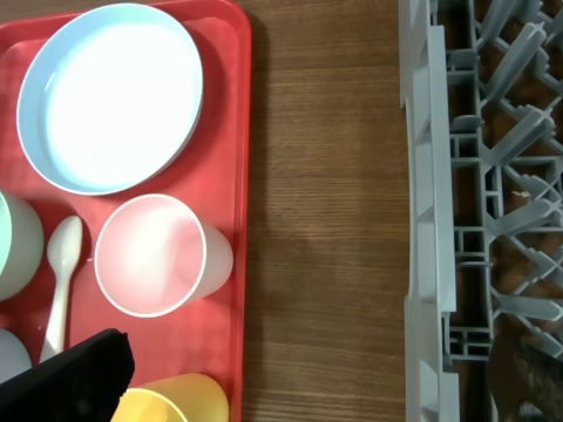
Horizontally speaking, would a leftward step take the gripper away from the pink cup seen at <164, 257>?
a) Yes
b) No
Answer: b
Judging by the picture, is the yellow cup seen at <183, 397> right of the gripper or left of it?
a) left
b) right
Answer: a
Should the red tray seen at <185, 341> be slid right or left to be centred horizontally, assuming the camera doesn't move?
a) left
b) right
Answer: b
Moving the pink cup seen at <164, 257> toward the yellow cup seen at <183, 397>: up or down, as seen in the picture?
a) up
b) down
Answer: b
